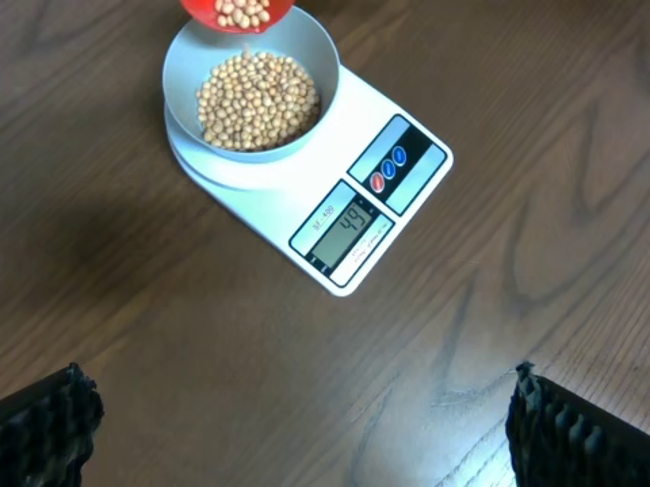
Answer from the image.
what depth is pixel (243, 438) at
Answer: 32.1 centimeters
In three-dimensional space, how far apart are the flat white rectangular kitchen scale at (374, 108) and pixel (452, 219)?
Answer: 11.1 centimeters
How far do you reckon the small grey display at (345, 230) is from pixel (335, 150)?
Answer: 6.5 centimeters
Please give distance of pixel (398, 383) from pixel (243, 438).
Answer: 12.3 centimeters
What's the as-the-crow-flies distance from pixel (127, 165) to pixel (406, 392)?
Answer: 29.1 centimeters
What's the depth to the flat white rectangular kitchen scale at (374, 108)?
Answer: 36.1 centimeters
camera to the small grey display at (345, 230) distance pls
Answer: 34.2 centimeters
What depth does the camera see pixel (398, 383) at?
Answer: 33.6 centimeters
